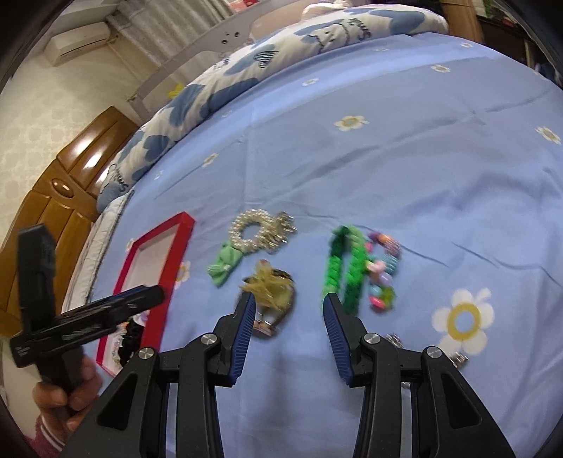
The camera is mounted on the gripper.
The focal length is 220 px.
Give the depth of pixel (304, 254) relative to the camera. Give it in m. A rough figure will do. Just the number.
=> 0.20
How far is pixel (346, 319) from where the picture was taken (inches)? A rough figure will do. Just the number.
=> 4
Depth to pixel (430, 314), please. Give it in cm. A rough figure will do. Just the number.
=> 12
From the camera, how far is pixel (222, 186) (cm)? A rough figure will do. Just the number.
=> 35
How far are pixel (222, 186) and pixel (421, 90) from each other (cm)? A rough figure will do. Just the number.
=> 40
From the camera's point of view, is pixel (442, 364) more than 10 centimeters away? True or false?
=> False.
